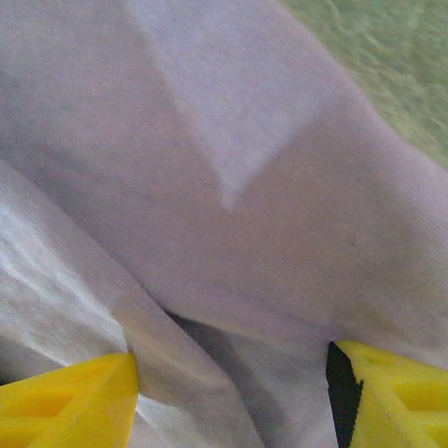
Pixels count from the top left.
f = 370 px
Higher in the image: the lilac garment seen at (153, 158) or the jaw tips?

The lilac garment seen at (153, 158) is higher in the image.

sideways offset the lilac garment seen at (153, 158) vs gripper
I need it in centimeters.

Should be 2 centimeters to the left.

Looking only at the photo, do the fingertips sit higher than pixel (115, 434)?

Yes.

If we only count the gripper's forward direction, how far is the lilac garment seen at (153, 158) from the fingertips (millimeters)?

10 millimeters more.

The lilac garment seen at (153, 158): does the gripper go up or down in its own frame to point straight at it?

The gripper should go up.

